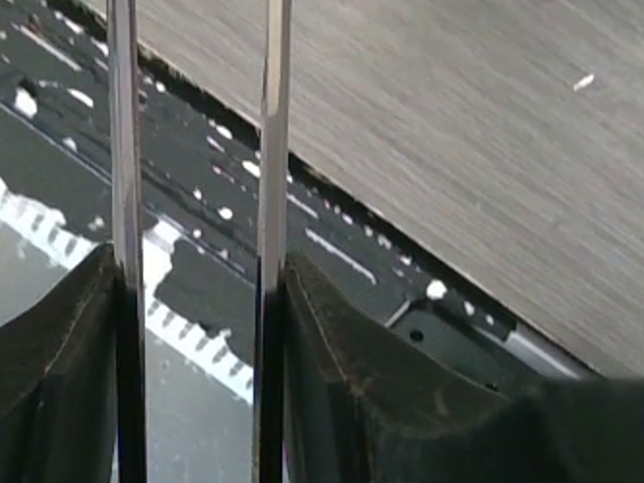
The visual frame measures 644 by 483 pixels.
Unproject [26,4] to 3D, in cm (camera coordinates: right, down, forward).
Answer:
(-13.7, -11.0, 33.1)

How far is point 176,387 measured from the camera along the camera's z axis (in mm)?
422

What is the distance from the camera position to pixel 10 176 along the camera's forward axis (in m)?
0.379

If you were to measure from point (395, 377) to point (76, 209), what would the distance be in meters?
0.324

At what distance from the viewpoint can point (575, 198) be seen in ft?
1.042

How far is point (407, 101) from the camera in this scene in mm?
314

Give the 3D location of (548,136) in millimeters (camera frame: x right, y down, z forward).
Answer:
(87, -42, 308)

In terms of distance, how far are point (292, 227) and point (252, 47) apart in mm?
87

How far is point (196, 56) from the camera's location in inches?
12.78

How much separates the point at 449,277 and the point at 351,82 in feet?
0.323

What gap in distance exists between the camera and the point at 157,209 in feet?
1.206

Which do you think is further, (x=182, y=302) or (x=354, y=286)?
(x=182, y=302)

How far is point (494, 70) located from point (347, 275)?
0.116 metres

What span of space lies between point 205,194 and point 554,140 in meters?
0.154

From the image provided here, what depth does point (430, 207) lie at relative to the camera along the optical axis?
1.098ft

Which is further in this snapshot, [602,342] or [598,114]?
[602,342]

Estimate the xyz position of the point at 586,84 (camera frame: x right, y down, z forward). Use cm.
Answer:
(9.8, -5.9, 29.4)

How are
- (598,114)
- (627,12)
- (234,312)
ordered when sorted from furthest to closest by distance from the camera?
(234,312) > (598,114) > (627,12)

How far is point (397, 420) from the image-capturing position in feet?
0.214

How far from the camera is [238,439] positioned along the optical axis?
0.429 metres

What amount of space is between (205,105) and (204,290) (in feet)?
0.322

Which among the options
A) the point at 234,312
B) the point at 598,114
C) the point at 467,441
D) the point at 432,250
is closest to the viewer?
the point at 467,441

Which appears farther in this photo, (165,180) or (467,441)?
(165,180)
